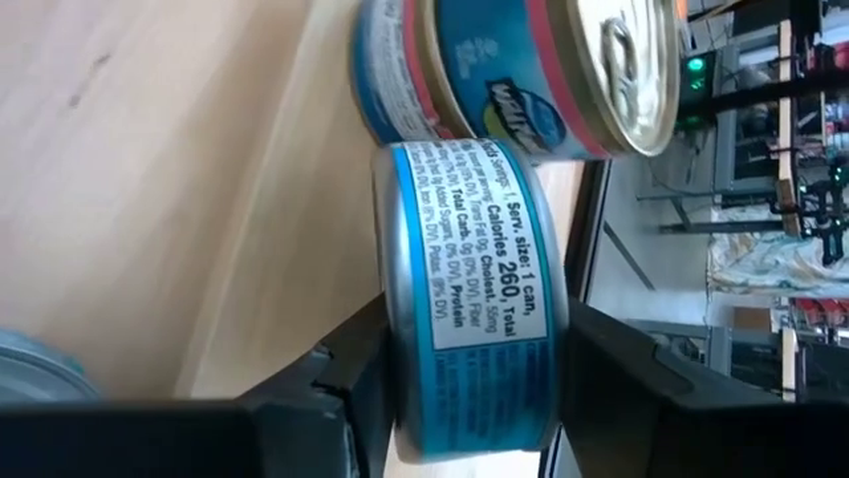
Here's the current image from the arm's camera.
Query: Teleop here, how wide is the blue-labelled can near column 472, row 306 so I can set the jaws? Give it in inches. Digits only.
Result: 1.4
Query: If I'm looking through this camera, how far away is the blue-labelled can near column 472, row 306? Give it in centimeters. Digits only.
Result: 8.3
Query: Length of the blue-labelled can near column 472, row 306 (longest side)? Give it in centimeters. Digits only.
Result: 7.0
